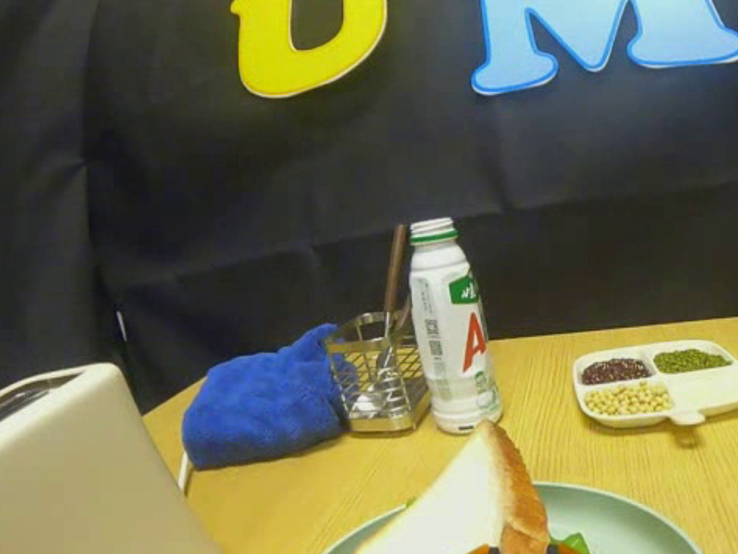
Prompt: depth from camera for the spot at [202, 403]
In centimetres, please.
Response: 48.1 centimetres

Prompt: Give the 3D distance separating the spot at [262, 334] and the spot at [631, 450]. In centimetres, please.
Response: 64.9 centimetres

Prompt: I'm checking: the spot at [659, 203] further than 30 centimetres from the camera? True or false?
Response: true

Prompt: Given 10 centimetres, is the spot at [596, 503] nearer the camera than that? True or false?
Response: false

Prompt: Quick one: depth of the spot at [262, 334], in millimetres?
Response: 850 millimetres

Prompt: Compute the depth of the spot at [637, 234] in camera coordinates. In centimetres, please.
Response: 55.9 centimetres

